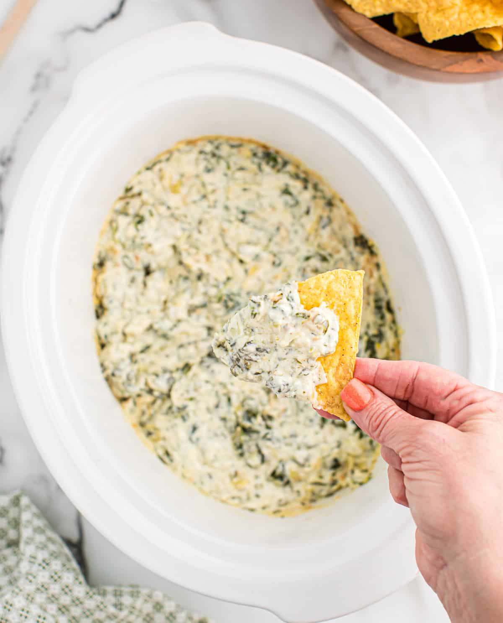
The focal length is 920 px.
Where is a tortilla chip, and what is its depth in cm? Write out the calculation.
Pixel: (348, 329)
Opposite edges: (337, 270), (338, 416)
Size in the image = sqrt((338 - 337)**2 + (416 - 270)**2) = 146 px
Actual size ~ 6.3 cm
Depth = focal length * actual size / size in the image = 920 * 6.3 / 146 = 39.7 cm
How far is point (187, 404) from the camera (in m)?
0.467
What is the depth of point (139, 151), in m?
0.459
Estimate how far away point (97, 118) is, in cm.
42.7
